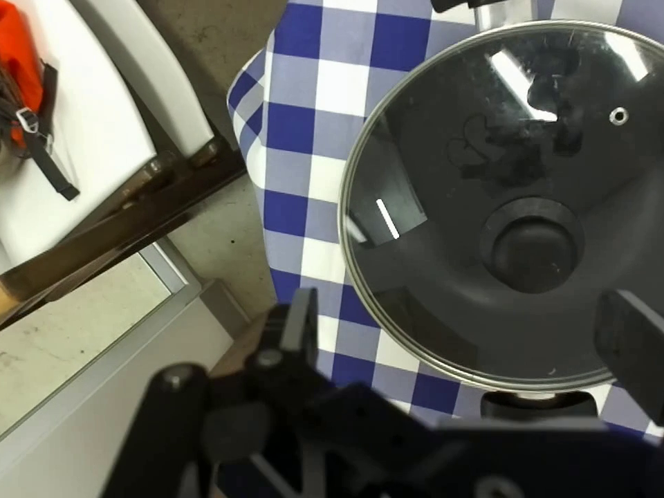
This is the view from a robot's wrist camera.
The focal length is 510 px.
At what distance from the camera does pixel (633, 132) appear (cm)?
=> The depth is 27.8 centimetres.
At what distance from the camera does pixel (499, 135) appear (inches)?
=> The camera is 11.8 inches from pixel (499, 135).
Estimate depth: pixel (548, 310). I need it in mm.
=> The depth is 346 millimetres.
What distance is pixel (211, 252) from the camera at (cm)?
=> It's about 149.1 centimetres away.
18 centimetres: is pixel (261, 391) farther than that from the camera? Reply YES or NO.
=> NO.
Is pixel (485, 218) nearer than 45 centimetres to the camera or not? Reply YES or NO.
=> YES.
